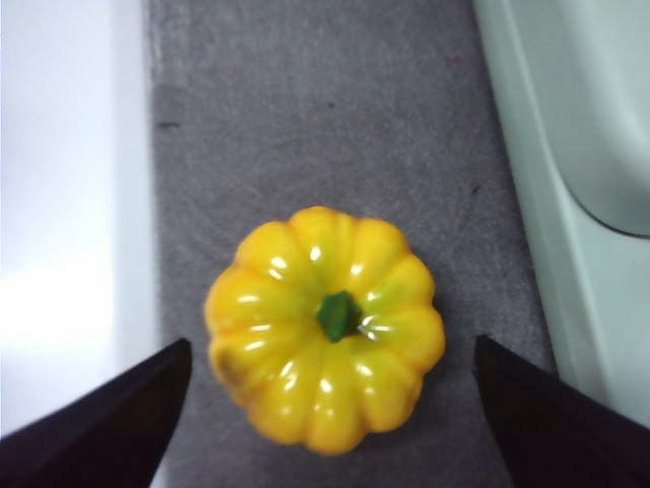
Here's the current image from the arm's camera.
1. Checking: how far is the surface at (491, 75) from my camera right now? Reply in plain English.
Around 7.5 inches.
2. From the camera's point of view, is the grey tabletop at (335, 122) or the pumpkin at (325, 327) farther away? Reply in plain English.
The grey tabletop is deeper.
3. From this vantage point, how far off is the surface at (354, 176)? Reply in plain English.
Estimated at 8.1 inches.
4. Tell me how far into the scene the surface at (396, 323) sits, measured from the camera. Reply in plain English.
5.7 inches from the camera.
5. Checking: how far is the surface at (6, 363) from my camera right now? Reply in plain English.
I'd say 7.0 inches.
6. Is the separation between the surface at (443, 184) and the camera under 20 inches? Yes or no?
yes
